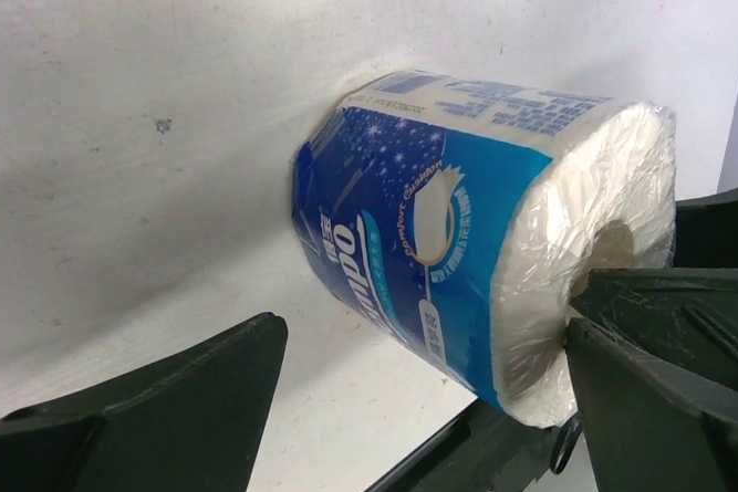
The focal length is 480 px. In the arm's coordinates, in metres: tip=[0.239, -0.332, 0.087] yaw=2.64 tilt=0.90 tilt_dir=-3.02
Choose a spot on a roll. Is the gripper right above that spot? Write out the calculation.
Roll: at (481, 188)
Where the gripper would land: (422, 325)
Gap right in the picture ~ 0.004 m
Gap up in the picture ~ 0.045 m
Picture right, in the arm's axes = (cos(yaw), sin(yaw)) = (cos(2.64), sin(2.64)) = (-0.877, 0.481)
Picture up, in the arm's axes = (-sin(yaw), cos(yaw)) = (-0.481, -0.877)
Move = gap right * picture right + gap up * picture up = 0.004 * (-0.877, 0.481) + 0.045 * (-0.481, -0.877) = (-0.025, -0.038) m
Goal = tip + move = (0.239, -0.332) + (-0.025, -0.038) = (0.214, -0.370) m
Length of the move = sqrt((-0.025)**2 + (-0.038)**2) = 0.045 m
Lined up (within 0.02 m)? 0.045 >= 0.02, so no
